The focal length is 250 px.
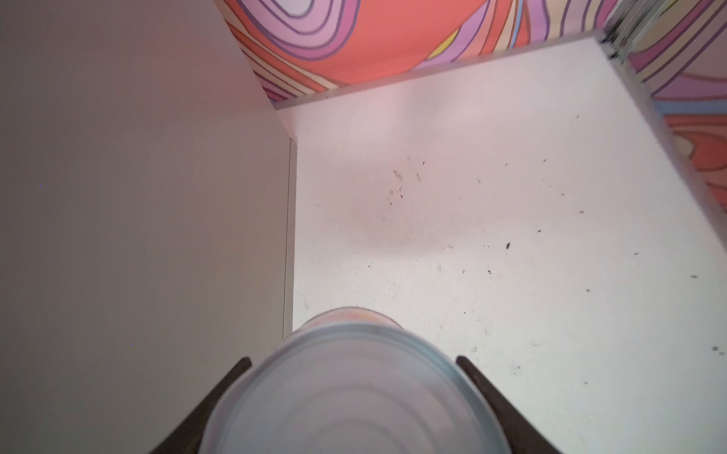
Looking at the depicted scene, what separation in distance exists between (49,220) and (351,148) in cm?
32.0

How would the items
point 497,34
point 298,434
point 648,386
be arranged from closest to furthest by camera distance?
point 298,434
point 648,386
point 497,34

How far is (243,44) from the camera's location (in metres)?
0.378

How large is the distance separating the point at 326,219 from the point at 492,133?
0.249m

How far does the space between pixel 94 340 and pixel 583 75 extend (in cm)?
54.5

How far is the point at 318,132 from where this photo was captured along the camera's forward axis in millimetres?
398

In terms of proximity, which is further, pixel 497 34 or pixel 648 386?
pixel 497 34

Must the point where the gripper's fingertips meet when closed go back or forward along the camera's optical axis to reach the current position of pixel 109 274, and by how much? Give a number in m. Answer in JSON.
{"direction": "forward", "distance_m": 0.024}

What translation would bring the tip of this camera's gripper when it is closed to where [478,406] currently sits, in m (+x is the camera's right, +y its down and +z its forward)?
(0.035, -0.006, -0.028)

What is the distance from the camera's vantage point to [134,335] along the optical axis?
0.127m

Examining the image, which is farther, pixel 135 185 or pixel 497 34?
pixel 497 34

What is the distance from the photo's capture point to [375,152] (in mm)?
365

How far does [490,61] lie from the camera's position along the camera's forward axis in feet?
1.255

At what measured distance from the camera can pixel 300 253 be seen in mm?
332

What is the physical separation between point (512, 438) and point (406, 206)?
0.280m

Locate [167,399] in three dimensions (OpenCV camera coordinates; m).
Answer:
(-0.101, 0.091, 0.142)

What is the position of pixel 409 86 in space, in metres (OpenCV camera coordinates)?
(0.094, -0.204, 0.395)

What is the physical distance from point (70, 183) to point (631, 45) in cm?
64.2

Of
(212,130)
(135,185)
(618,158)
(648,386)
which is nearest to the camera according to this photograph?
(135,185)

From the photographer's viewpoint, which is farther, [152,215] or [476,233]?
[476,233]

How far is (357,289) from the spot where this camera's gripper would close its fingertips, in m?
0.210

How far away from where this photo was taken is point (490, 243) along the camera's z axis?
29.4 cm

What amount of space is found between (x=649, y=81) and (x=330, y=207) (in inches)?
19.29

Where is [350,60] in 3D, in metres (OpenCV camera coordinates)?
(0.003, -0.248, 0.406)

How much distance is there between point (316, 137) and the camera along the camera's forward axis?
0.394m

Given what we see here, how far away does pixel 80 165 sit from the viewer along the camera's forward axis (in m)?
0.111

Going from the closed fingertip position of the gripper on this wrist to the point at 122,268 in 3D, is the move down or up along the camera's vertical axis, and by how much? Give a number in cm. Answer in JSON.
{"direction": "up", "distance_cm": 3.1}
